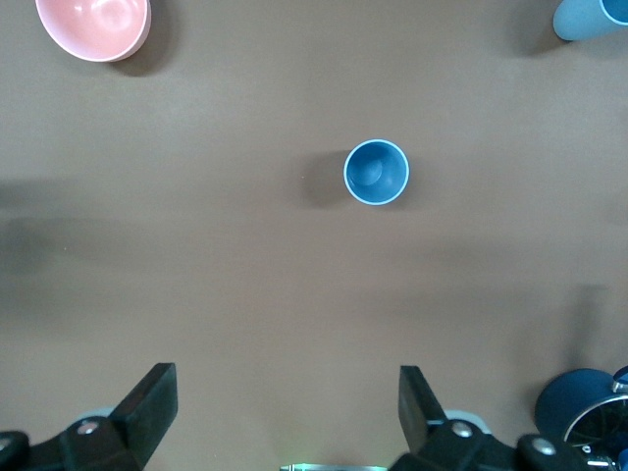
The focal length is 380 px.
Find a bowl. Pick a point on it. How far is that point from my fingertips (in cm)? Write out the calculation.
Where the fingertips would meet: pixel (291, 375), depth ≈ 16.4 cm
Bowl: pixel (96, 29), depth ≈ 50.5 cm
Forward = object depth - fingertip depth = 50.5 - 16.4 = 34.1 cm
Right of the fingertips ≈ -28.5 cm
Down from the fingertips ≈ -33.8 cm
Total distance = sqrt(forward^2 + right^2 + down^2) = sqrt(34.1^2 + (-28.5)^2 + (-33.8)^2) = 55.8 cm
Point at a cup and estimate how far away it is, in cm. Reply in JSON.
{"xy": [376, 166], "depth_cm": 54.9}
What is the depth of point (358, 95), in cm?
53.6
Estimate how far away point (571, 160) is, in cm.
55.6
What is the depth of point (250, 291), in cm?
60.4
